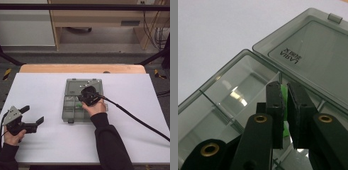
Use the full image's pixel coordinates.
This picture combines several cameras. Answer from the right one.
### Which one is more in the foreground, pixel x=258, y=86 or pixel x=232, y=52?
Pixel x=258, y=86.

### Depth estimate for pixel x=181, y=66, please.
About 22.2 cm.

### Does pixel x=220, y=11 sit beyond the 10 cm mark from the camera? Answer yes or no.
Yes.

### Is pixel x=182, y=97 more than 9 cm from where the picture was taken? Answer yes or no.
Yes.

